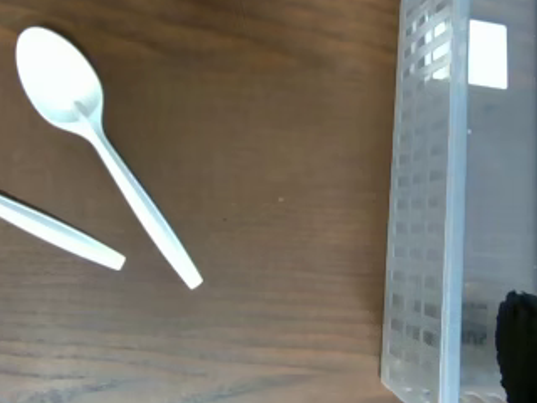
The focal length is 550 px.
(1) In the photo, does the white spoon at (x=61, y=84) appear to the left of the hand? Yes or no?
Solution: Yes.
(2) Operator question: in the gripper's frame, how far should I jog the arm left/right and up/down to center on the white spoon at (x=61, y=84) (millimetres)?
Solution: Left by 98 millimetres, down by 39 millimetres.
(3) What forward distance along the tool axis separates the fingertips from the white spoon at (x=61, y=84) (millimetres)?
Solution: 215 millimetres.
